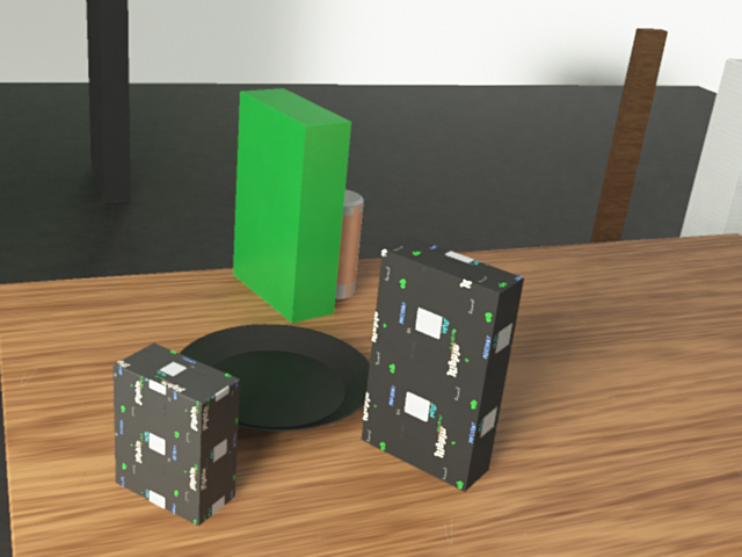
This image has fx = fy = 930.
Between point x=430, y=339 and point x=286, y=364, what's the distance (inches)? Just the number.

9.6

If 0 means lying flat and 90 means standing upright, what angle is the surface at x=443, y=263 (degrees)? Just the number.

0

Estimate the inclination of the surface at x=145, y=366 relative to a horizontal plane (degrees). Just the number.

0

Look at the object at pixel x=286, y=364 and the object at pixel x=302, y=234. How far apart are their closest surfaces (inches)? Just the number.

1.8

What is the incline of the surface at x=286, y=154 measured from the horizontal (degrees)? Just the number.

90

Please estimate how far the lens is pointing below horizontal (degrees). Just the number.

25

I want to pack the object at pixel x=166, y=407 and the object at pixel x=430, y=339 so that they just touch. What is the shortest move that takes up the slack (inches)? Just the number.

5.9

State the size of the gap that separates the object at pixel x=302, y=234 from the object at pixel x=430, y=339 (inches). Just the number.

8.7

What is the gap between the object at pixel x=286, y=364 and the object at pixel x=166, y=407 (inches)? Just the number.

2.2

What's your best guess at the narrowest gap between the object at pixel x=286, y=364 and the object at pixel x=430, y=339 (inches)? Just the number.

0.6

